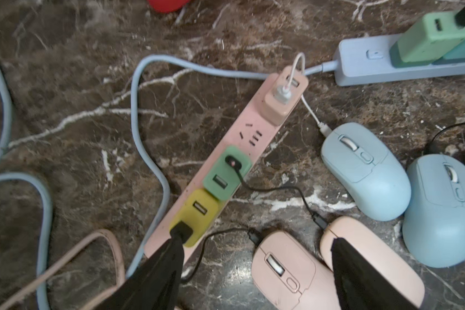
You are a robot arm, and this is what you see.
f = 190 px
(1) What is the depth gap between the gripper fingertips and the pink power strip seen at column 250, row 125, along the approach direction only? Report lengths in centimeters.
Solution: About 12.9 cm along the axis.
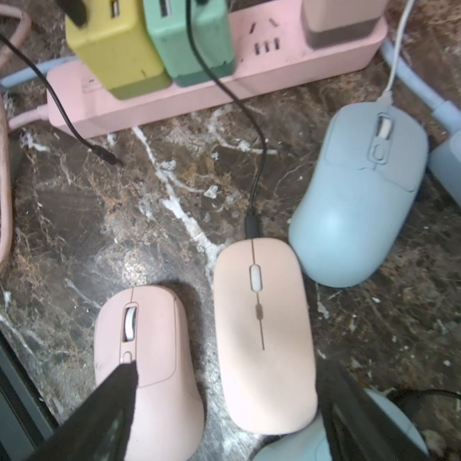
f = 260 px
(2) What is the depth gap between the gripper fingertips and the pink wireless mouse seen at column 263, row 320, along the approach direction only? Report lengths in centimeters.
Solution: About 5.0 cm along the axis.
